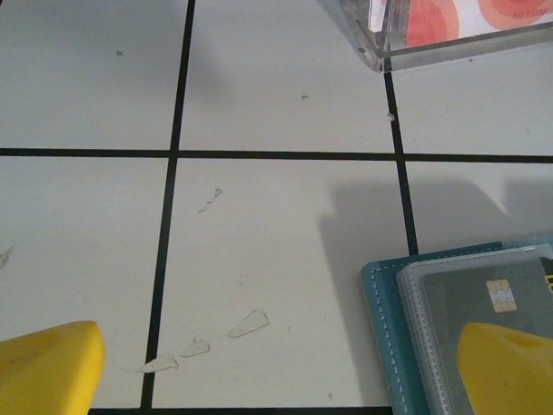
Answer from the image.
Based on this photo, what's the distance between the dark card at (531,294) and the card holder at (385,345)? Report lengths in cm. 5.7
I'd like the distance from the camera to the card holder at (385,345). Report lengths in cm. 12.3
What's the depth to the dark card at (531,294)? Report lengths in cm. 12.9
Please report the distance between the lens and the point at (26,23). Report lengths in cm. 18.1
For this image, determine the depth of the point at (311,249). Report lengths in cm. 14.2
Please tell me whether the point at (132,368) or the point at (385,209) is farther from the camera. point at (385,209)
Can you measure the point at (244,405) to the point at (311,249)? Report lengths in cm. 6.1
